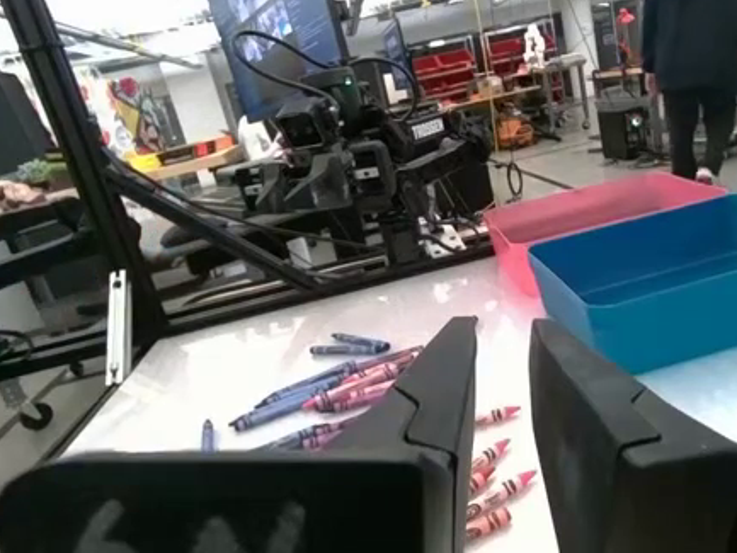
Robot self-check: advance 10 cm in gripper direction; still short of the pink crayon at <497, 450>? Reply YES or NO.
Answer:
YES
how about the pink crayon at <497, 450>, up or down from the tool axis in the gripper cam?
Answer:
Head down to aim at the pink crayon at <497, 450>.
